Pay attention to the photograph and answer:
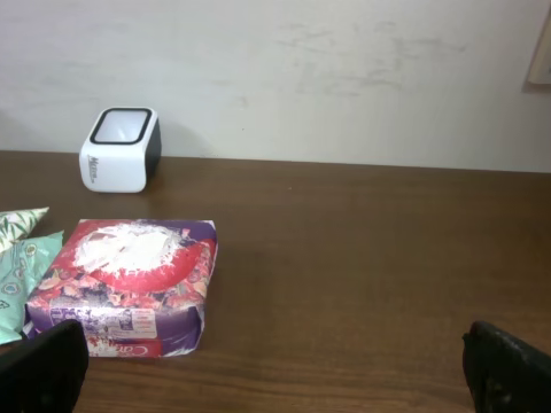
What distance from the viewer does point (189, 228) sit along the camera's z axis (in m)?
0.343

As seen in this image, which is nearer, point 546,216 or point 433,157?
point 546,216

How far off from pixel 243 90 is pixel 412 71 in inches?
9.90

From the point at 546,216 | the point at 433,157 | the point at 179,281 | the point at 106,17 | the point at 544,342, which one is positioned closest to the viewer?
the point at 179,281

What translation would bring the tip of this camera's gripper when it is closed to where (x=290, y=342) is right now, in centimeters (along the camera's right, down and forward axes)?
(1.4, 7.7, 21.0)

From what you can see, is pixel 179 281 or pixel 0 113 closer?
pixel 179 281

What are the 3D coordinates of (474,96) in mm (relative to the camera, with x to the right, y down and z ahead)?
(297, -164, 556)

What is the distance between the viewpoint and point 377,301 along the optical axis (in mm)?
348

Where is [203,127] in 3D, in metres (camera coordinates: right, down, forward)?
(-0.118, -0.129, 0.609)

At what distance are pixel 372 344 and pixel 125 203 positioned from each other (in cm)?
35.8

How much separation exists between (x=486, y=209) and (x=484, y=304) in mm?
200

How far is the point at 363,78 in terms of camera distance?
553 mm

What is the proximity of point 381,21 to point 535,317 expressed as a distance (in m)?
0.407

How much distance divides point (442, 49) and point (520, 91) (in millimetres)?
136

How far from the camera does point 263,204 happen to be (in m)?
0.502

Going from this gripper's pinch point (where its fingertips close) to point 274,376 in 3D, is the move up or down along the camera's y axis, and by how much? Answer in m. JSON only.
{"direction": "down", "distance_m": 0.092}

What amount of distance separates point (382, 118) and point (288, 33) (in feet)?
0.630

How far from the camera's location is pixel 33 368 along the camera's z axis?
7.5cm

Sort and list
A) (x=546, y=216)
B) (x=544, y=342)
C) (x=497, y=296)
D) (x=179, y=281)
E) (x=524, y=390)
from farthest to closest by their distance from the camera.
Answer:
(x=546, y=216) > (x=497, y=296) > (x=544, y=342) > (x=179, y=281) > (x=524, y=390)

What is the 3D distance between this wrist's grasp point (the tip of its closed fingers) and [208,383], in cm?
20.5

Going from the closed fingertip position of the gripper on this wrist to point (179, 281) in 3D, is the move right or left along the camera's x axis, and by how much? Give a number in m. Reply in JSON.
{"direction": "left", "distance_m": 0.072}

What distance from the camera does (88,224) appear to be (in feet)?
1.120

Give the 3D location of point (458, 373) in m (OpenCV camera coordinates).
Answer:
(0.139, 0.127, 0.284)

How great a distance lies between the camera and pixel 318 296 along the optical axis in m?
0.352

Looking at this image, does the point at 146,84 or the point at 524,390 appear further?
the point at 146,84

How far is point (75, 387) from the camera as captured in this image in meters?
0.090

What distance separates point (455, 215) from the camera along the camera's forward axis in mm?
490
